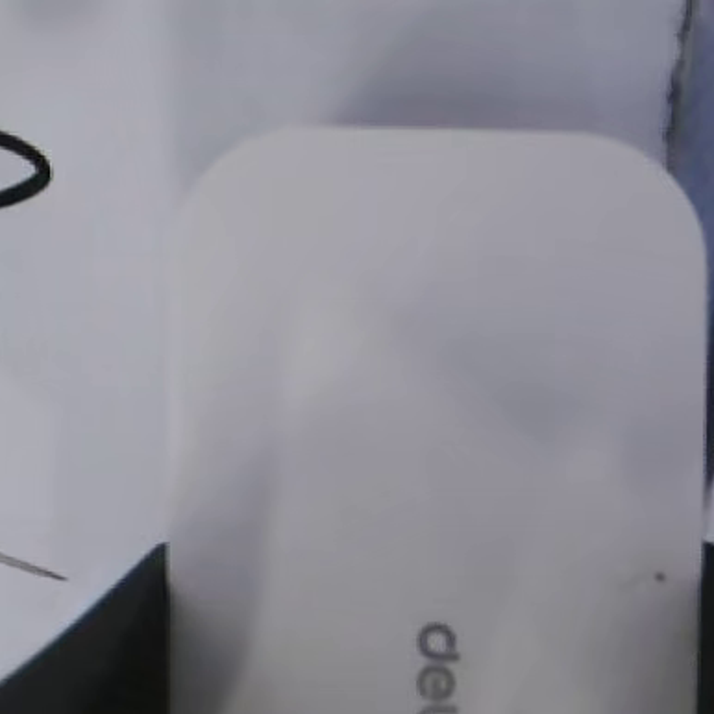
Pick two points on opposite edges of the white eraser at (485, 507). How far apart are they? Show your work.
Real span ~ 6.1 cm
Opposite edges: (174, 507), (701, 507)
Apparent span = 701 - 174 = 527 px
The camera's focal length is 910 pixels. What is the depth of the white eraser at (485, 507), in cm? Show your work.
Distance = focal length * real span / apparent span = 910 * 6.1 / 527 = 10.5 cm
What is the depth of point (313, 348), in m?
0.103
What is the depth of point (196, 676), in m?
0.103
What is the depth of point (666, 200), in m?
0.105
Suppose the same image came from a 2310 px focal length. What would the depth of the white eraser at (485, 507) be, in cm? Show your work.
Distance = focal length * real span / apparent span = 2310 * 6.1 / 527 = 26.7 cm
